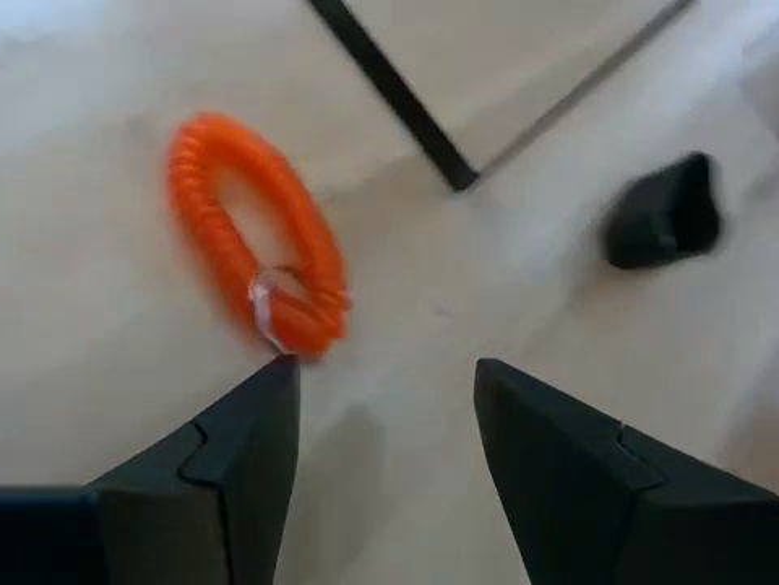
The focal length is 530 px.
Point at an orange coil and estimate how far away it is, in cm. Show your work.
Pixel: (213, 145)
Opposite edges: (194, 117), (325, 351)
Size in pixels = √((325 − 194)² + (351 − 117)²) = 268 px
Real size ≈ 6.4 cm
Depth = focal length × real size / size in pixels = 530 × 6.4 / 268 = 12.7 cm
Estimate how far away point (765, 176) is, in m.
0.231
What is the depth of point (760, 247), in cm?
21.2
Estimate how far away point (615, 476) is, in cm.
6.2
